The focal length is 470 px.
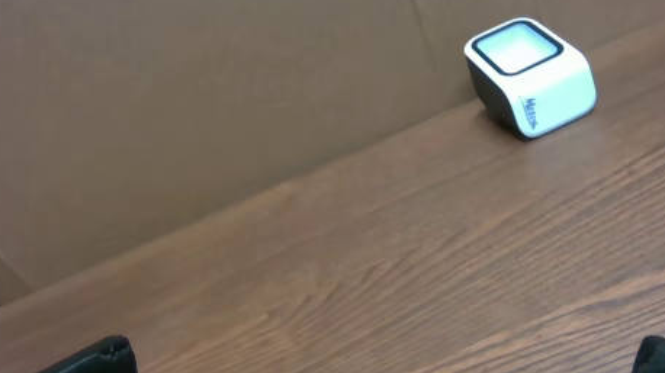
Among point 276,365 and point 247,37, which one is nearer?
point 276,365

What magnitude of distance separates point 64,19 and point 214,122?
18.9cm

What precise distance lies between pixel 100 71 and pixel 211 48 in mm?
130

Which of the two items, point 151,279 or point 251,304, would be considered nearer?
point 251,304

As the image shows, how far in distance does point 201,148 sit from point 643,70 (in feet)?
1.744

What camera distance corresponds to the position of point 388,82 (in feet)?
1.969

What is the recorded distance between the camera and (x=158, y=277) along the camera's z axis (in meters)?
0.552

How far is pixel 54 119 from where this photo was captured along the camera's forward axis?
1.959 feet

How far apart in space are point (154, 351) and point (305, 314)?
150 millimetres

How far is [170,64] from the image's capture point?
57.5cm

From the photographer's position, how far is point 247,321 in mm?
411

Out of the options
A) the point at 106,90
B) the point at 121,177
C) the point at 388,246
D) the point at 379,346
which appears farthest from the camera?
the point at 121,177

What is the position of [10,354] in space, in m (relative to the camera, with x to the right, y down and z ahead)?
(-0.352, 0.186, 0.545)

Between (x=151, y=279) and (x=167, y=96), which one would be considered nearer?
(x=151, y=279)

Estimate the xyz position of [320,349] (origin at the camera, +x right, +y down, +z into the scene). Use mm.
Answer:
(-9, 119, 345)

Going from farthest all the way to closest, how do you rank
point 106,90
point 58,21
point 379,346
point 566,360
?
point 106,90
point 58,21
point 379,346
point 566,360

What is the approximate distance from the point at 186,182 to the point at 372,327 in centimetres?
38.8

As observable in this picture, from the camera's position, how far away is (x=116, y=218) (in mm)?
659

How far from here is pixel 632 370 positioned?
0.080 metres

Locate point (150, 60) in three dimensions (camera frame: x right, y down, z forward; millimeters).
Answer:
(-211, -147, 572)

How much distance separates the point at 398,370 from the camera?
0.297 m

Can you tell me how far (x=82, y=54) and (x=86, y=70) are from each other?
1.8 centimetres

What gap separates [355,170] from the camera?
57.5 centimetres
